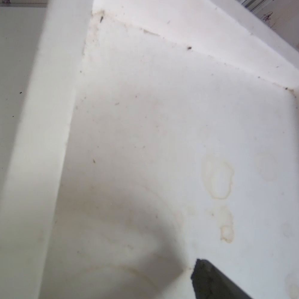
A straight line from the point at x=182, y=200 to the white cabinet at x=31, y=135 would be 9 cm long.
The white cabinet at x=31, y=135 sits 6 cm from the camera.
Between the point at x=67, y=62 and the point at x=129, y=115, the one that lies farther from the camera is the point at x=129, y=115.
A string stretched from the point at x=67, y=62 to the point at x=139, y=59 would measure 5 cm.
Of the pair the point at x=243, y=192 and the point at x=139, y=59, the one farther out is the point at x=243, y=192.
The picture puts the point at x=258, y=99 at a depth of 17 cm.
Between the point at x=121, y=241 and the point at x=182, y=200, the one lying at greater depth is the point at x=182, y=200.
